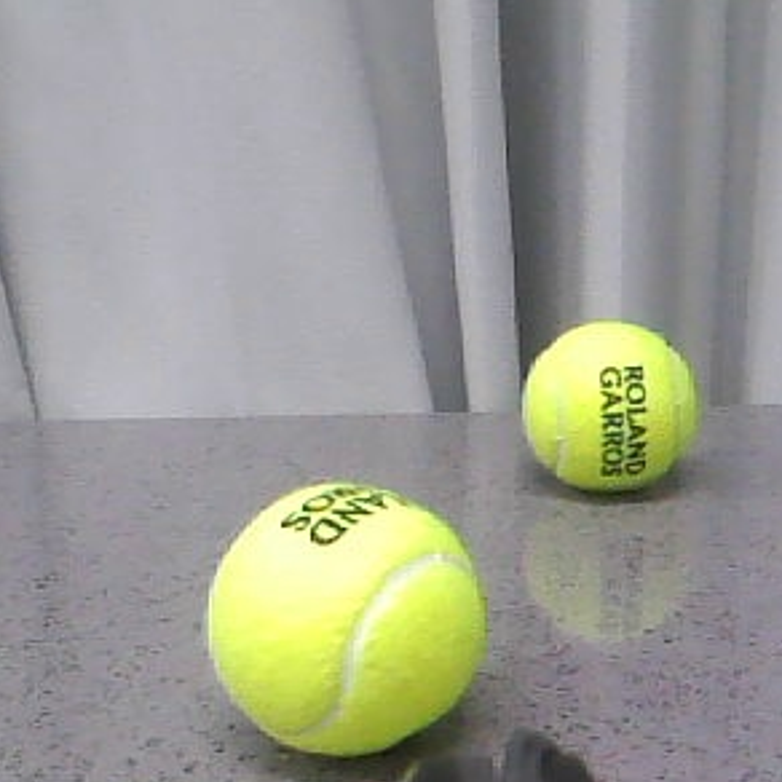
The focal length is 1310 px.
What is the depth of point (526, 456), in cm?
58.4
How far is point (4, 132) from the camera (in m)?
0.618
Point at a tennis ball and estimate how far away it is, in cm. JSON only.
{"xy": [346, 609], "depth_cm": 30.1}
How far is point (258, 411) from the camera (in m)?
0.663
